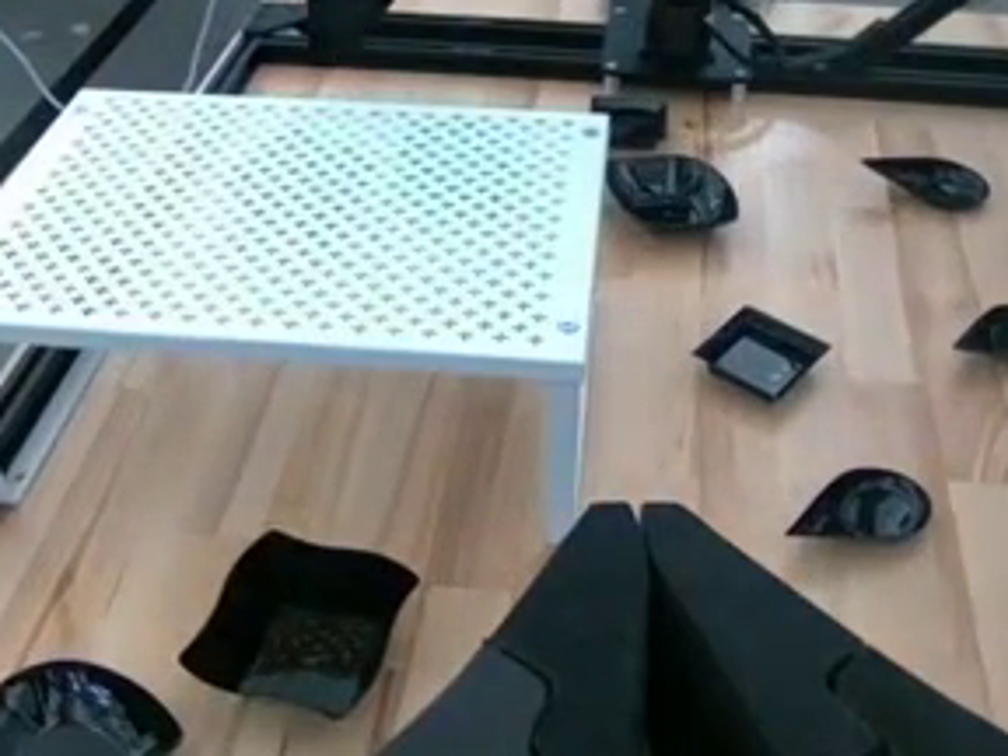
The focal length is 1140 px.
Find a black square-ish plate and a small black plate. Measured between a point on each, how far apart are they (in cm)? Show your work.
Black square-ish plate: pixel (295, 638), depth ~ 52.9 cm
Small black plate: pixel (761, 355), depth ~ 70.0 cm
Offset in the image plane ~ 28.4 cm
Depth offset = 70.0 - 52.9 = 17.1 cm
Total distance = sqrt(offset in the image plane**2 + depth offset**2) = sqrt(28.4**2 + 17.1**2) = 33.2 cm
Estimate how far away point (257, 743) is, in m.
0.51
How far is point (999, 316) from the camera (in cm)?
72.3
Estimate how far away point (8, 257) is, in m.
0.56
